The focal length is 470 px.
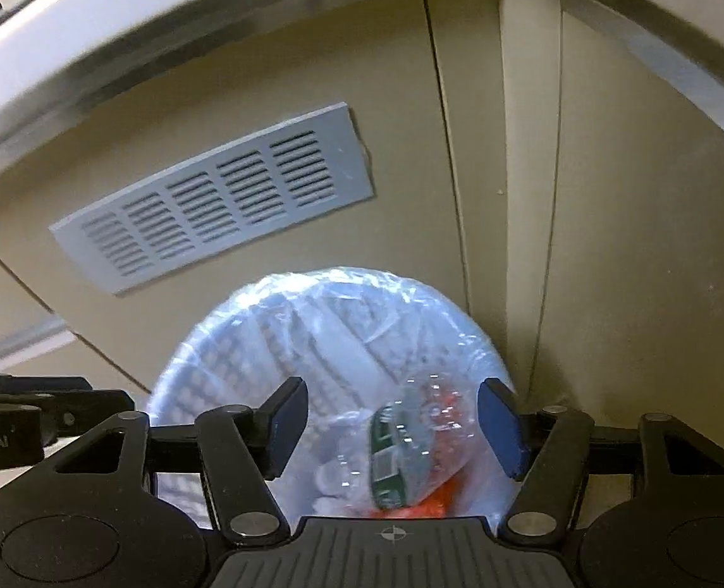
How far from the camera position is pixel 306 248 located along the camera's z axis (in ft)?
1.19

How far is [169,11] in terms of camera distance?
187mm

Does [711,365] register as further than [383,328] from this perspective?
No

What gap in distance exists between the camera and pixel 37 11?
0.16m

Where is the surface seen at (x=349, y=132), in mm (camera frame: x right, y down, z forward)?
(-9, -103, 292)

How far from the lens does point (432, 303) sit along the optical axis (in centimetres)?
29.8

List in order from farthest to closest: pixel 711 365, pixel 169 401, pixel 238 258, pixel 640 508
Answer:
pixel 238 258
pixel 169 401
pixel 711 365
pixel 640 508

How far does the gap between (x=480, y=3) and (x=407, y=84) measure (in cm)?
7.0

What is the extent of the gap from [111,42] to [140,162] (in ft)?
0.28

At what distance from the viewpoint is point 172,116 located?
25.4 centimetres

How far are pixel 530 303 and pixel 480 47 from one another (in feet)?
0.76

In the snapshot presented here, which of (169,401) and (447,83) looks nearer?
(447,83)

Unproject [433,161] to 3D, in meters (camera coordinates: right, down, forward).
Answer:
(0.050, -0.094, 0.325)

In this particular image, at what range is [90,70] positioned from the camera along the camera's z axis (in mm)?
215

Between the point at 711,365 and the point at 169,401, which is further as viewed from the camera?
the point at 169,401

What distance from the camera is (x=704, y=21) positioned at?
7.8 centimetres

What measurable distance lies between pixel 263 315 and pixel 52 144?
0.19 meters

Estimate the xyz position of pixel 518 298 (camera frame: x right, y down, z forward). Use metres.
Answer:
(0.150, 0.005, 0.439)

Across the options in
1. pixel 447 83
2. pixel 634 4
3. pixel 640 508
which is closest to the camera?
pixel 640 508

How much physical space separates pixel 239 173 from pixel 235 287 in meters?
0.11

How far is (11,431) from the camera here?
0.11 meters

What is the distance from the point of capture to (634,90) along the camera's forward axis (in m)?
0.15

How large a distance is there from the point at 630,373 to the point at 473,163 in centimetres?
18.7
